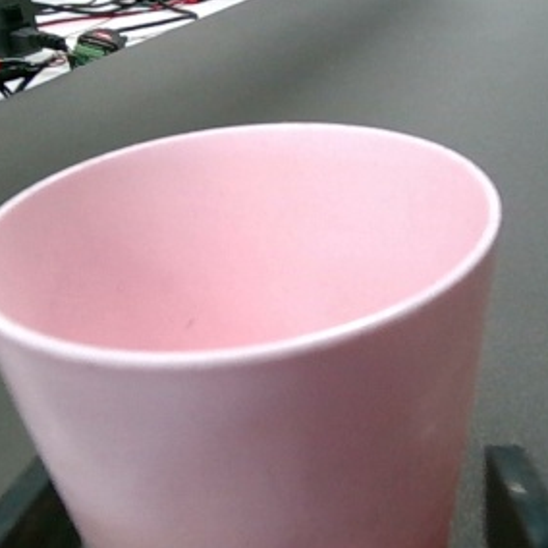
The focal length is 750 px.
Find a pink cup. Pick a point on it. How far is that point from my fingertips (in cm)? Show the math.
Where the fingertips would meet: pixel (287, 502), depth ≈ 16.4 cm
Pink cup: pixel (232, 317), depth ≈ 14.8 cm
Forward = object depth - fingertip depth = 14.8 - 16.4 = -1.6 cm
Right of the fingertips ≈ -1.0 cm
Down from the fingertips ≈ -4.3 cm
Total distance = √(forward² + right² + down²) = √((-1.6)² + (-1.0)² + (-4.3)²) = 4.7 cm
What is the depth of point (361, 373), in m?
0.08
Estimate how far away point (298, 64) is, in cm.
54.8
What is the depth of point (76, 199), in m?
0.12
